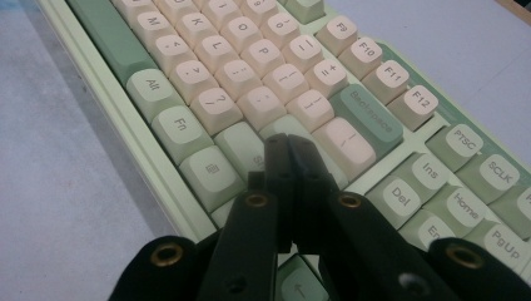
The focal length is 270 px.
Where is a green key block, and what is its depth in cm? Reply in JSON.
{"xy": [356, 105], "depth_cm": 12.7}
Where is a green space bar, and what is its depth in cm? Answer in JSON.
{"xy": [118, 45], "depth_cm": 12.4}
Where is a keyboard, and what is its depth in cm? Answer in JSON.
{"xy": [213, 74], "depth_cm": 13.1}
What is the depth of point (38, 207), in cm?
11.1
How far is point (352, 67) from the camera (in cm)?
14.2
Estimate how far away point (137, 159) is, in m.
0.110
